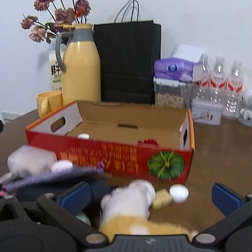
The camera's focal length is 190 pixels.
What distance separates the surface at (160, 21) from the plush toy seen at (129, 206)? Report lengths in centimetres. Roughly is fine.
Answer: 67 centimetres
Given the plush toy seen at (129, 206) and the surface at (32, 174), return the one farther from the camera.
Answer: The surface at (32, 174)
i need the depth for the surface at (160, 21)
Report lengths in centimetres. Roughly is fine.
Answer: 64 centimetres
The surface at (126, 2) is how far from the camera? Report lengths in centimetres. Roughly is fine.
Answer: 66 centimetres
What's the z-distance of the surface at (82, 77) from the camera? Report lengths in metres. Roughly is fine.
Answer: 0.58 metres
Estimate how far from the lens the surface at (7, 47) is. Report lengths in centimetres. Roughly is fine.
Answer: 103 centimetres
